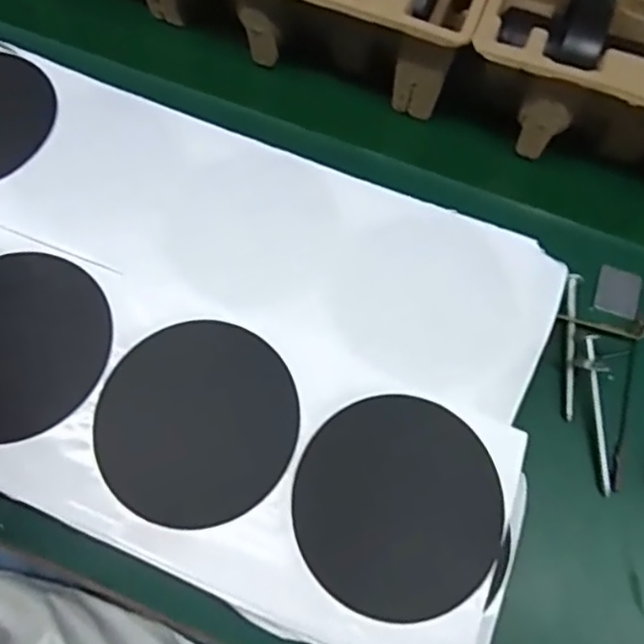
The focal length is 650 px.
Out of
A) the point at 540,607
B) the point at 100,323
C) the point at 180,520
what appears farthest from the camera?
the point at 540,607

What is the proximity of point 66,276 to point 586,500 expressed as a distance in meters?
0.337

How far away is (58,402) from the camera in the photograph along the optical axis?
0.316 metres

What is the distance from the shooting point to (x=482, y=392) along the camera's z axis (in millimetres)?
323

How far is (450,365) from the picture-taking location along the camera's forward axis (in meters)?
0.327

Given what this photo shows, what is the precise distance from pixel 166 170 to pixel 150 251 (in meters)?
0.052

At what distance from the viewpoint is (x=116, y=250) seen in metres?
0.344

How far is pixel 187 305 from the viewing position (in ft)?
1.092

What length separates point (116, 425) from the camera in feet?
1.018

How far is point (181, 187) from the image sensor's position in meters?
0.360

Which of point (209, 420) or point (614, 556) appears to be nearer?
point (209, 420)

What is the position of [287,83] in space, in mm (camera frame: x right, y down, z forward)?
(-30, -206, 540)

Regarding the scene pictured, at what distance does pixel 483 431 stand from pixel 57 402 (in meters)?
0.204

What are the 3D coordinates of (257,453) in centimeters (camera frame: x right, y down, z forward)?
(-3.0, 6.0, 31.1)

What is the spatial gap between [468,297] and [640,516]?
0.632ft

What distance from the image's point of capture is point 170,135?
1.223ft

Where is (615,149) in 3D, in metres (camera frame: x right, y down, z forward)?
(0.231, -0.137, 0.497)

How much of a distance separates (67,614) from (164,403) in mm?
232

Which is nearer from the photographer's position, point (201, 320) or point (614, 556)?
point (201, 320)

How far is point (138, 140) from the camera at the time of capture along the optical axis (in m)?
0.372

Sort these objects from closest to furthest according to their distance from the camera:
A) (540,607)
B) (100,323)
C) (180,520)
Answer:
(180,520), (100,323), (540,607)

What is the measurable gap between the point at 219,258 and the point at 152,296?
0.040 meters

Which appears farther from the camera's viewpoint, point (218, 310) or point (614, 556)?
point (614, 556)
